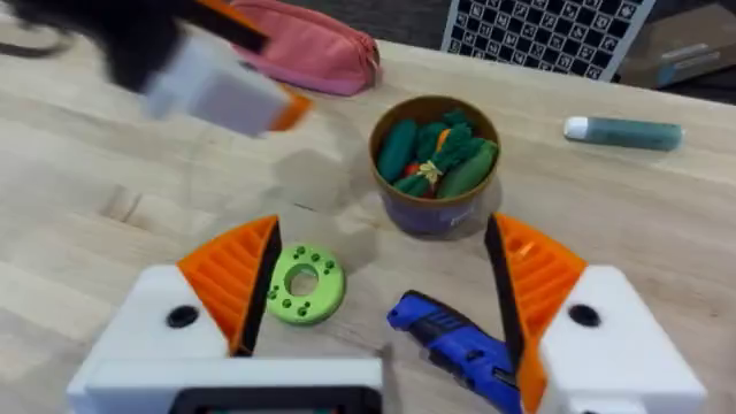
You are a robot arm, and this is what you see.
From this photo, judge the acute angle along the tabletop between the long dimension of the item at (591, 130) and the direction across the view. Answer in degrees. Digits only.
11
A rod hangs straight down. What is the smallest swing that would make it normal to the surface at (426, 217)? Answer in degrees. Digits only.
85
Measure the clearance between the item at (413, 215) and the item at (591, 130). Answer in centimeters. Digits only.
13.2
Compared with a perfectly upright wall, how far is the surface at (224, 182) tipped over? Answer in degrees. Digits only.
90
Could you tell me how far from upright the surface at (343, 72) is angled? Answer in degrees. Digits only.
14
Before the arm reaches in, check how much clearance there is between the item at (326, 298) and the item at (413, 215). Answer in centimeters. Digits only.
7.3
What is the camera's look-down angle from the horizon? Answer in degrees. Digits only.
60
